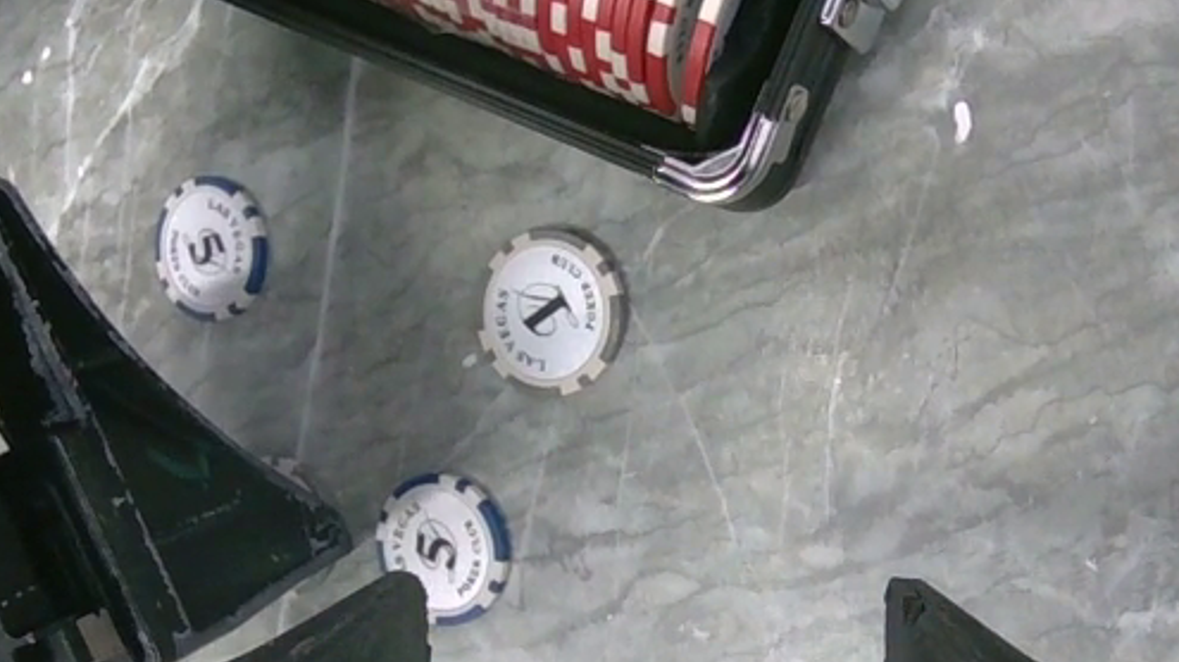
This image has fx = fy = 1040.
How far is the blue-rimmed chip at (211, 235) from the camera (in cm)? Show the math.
Physical span ~ 3.9 cm
Edge pixels: (211, 177), (211, 320)
Span in pixels = 320 - 177 = 143 px
Depth = focal length * physical span / span in pixels = 1040 * 3.9 / 143 = 28.4 cm
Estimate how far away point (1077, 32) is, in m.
0.20
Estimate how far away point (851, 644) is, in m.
0.23
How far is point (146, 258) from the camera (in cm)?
30.1
